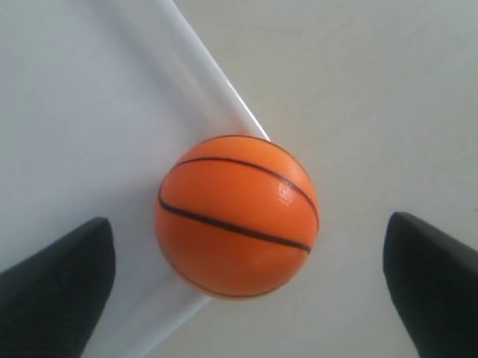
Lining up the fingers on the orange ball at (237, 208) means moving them 6 millimeters left and 16 millimeters up.
